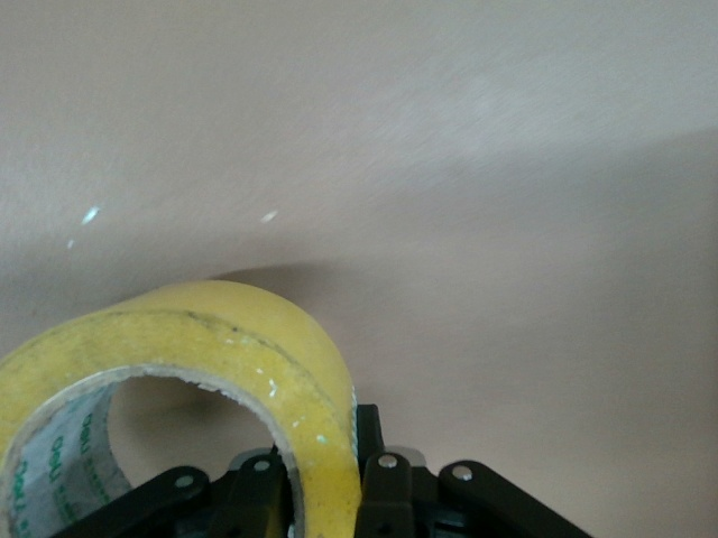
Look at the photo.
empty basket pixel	not in the image
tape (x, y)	column 192, row 377
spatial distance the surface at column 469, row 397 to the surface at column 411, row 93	0.13 metres
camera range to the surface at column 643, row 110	0.18 metres
